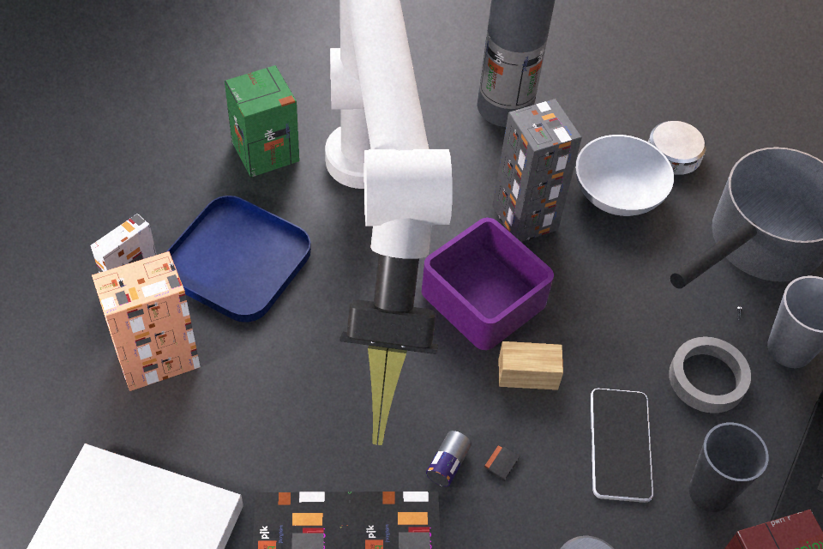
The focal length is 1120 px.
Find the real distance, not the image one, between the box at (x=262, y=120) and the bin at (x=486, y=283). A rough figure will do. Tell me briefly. Around 38 cm.
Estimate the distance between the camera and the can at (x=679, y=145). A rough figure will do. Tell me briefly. Roughly 167 cm.
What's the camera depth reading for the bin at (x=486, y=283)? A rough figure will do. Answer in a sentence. The bin at (x=486, y=283) sits about 155 cm away.
